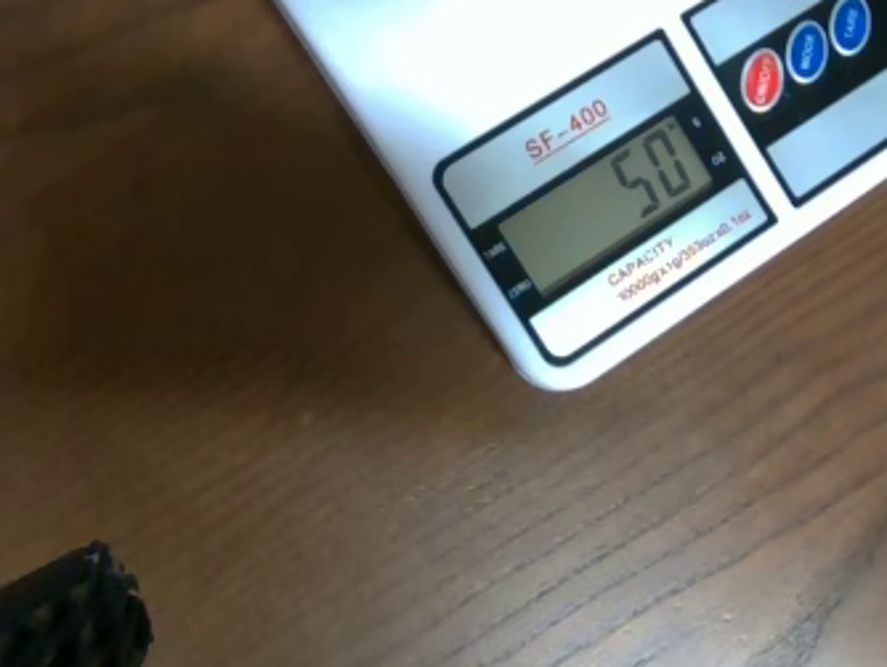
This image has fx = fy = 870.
Toward the display at (622, 195), how far does the scale at (641, 91) need to go in each camera direction: left/right, up/down, forward/back?
(A) left: 0.5 centimetres, up: 2.5 centimetres, back: 0.2 centimetres (B) left: 0.5 centimetres, down: 2.5 centimetres, back: 0.2 centimetres
(B)
Is the display narrow enough to fit between gripper fingers opened all the way to 3 centimetres?
(A) Yes (B) No
(A)
